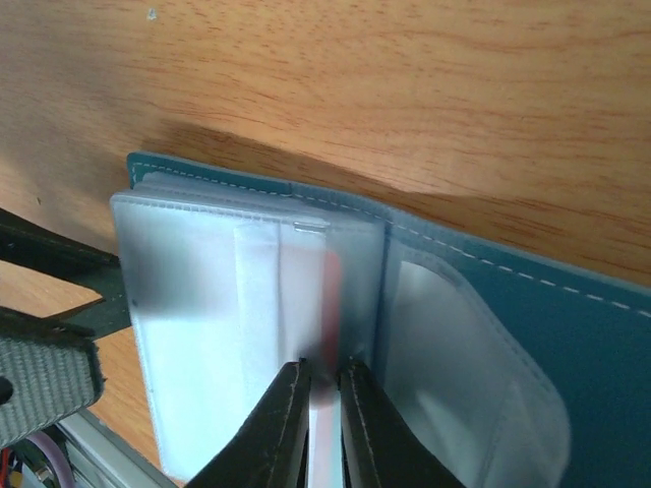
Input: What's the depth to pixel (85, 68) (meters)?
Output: Approximately 0.12 meters.
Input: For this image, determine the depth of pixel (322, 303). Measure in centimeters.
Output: Approximately 8 centimeters.
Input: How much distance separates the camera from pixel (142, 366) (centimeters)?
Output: Approximately 12 centimeters.
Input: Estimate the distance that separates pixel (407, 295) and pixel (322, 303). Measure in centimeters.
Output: Approximately 2 centimeters.
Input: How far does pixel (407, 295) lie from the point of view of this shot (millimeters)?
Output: Approximately 82 millimeters.
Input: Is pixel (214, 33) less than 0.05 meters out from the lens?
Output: No.
